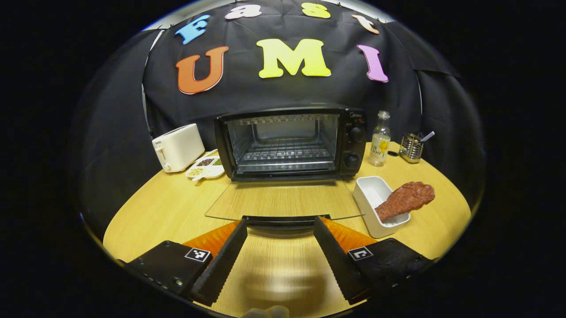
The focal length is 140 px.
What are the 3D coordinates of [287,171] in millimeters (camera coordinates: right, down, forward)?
(12, 21, 315)

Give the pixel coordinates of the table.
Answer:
[154, 207]

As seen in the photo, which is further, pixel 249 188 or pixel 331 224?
pixel 249 188

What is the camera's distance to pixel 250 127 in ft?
1.448

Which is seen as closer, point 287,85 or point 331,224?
point 331,224

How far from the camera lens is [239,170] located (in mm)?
330

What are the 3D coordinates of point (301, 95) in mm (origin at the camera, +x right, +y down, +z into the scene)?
(83, -325, 529)

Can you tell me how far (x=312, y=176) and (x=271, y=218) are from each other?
153 mm

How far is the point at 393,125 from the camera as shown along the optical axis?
57.3 centimetres

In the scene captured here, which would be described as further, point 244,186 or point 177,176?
point 177,176

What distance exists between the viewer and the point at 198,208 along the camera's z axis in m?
0.258

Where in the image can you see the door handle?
[283,219]

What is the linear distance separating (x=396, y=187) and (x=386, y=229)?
185 mm

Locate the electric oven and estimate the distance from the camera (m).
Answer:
[289, 143], 0.447 m

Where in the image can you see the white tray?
[369,194]

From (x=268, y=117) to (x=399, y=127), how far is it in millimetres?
771

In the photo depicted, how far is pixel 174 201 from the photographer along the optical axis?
0.888 feet

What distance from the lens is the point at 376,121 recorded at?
57.0 centimetres

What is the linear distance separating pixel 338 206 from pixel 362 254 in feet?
0.642

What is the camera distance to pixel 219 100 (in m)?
0.518

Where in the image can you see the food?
[405,198]

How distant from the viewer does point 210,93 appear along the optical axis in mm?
500
